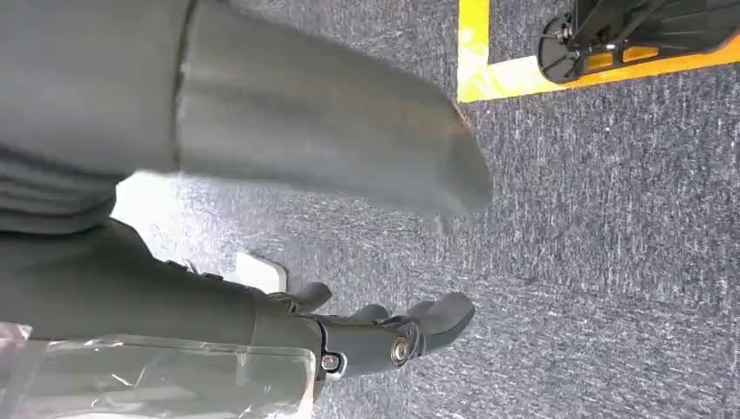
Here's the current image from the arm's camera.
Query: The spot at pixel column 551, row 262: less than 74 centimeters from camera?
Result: yes
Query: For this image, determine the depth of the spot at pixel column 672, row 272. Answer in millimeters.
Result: approx. 454 millimeters
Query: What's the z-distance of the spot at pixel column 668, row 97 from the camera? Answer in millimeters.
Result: approx. 444 millimeters
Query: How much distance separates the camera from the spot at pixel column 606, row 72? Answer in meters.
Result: approx. 0.484 meters
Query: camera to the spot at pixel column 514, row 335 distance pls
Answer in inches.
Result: approx. 23.5 inches
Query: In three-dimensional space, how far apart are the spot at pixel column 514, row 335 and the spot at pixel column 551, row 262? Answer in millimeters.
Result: approx. 135 millimeters
